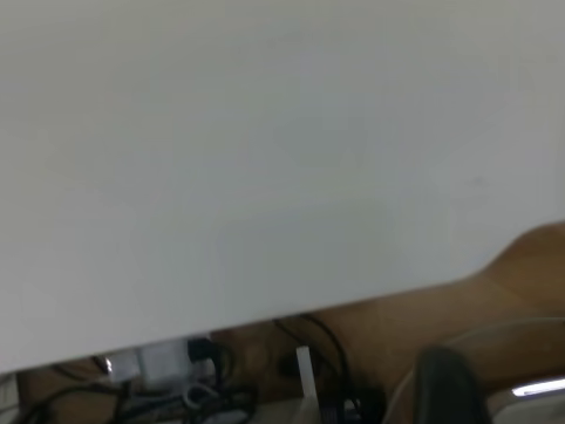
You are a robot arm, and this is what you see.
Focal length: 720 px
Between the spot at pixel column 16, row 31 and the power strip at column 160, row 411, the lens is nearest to the spot at pixel column 16, row 31.
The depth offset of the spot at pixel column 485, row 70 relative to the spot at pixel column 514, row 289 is -78 centimeters.
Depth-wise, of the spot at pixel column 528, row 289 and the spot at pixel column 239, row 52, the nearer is the spot at pixel column 239, row 52.
